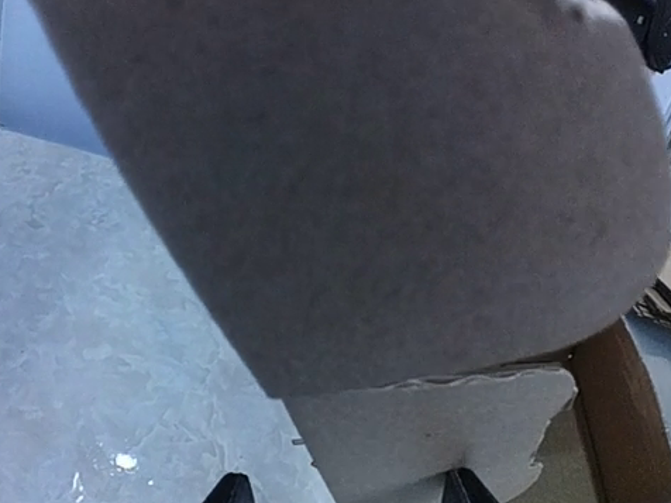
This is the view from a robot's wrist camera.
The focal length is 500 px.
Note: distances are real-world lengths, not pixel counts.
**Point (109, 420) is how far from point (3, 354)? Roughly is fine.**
~4 inches

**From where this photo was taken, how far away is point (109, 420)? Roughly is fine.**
It's roughly 13 inches from the lens.

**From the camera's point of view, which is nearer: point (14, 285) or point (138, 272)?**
Closer: point (14, 285)

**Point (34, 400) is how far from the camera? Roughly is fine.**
The camera is 12 inches from point (34, 400).

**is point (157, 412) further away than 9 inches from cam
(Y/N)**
Y.

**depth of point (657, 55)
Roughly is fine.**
13 inches, roughly.

